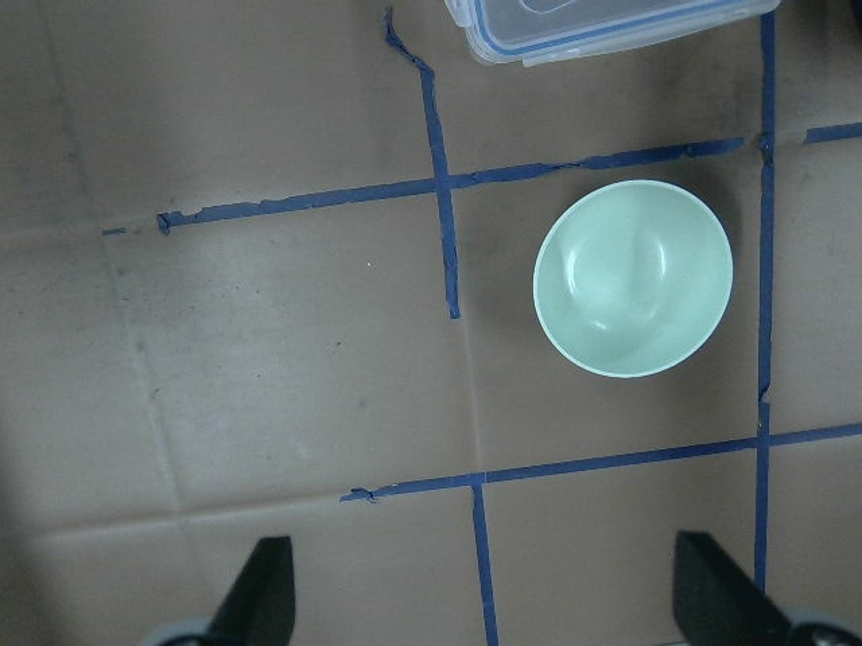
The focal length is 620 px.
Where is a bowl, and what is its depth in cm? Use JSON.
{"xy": [633, 276], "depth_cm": 46.8}
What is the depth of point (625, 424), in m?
0.502
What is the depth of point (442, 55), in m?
0.428
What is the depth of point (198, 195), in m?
0.445
